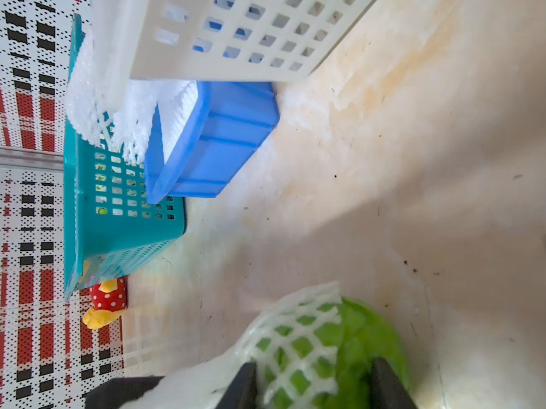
Q: my fingertips and the custard apple at column 369, row 340: how far apart? Use a full sentence.
A: Right now, the custard apple at column 369, row 340 is 25 millimeters from the gripper tips.
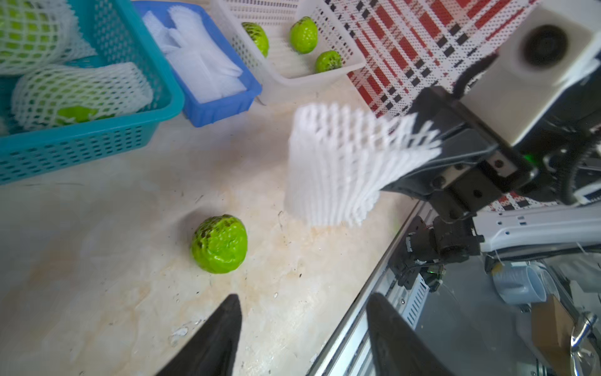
Q: my fingertips and the blue tray at column 221, row 110: how far apart? Use a full sentence.
A: Right now, the blue tray at column 221, row 110 is 344 millimeters from the gripper tips.
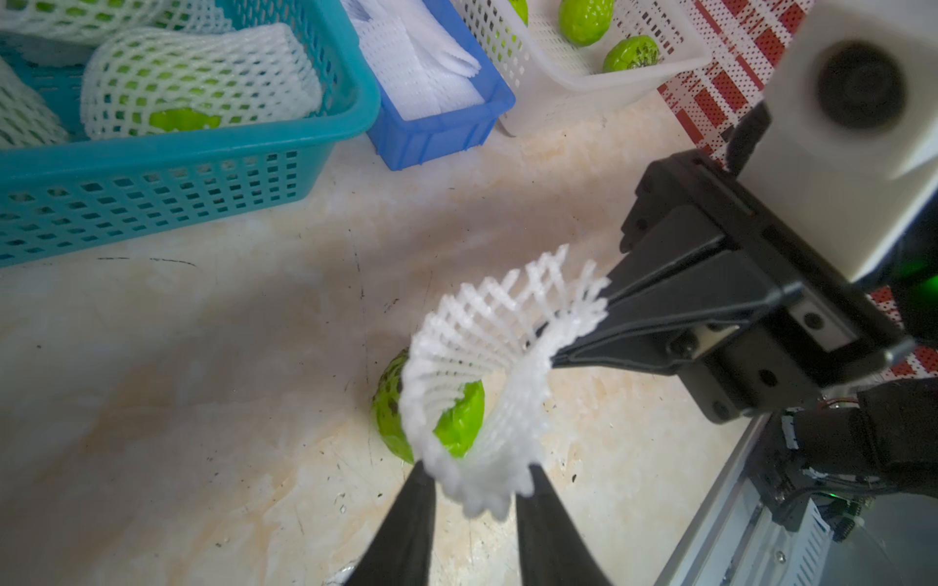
Q: my fingertips and the fruit at column 456, row 424: how far apart? Use a full sentence.
A: Right now, the fruit at column 456, row 424 is 93 millimeters from the gripper tips.
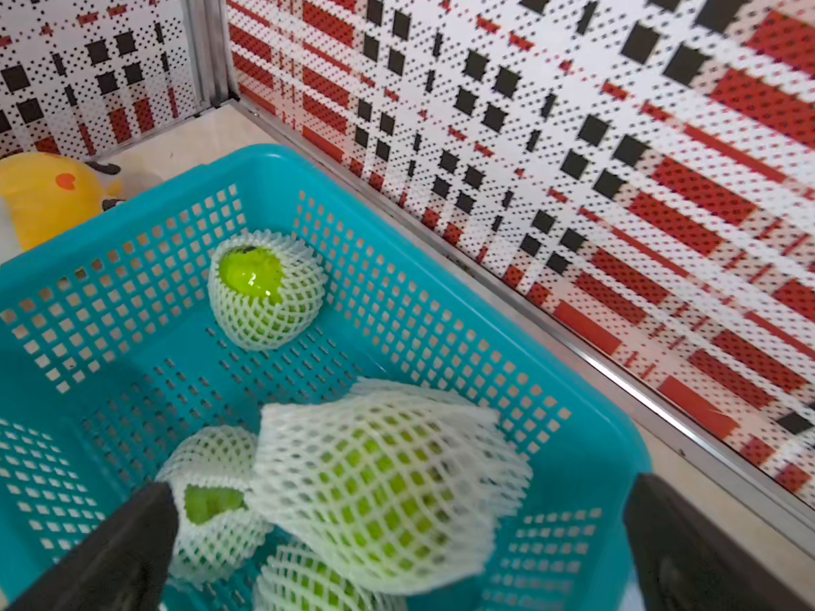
Q: my fingertips and the top sleeved fruit at column 384, row 481: how far apart? Use a full sentence.
A: Right now, the top sleeved fruit at column 384, row 481 is 123 millimeters from the gripper tips.
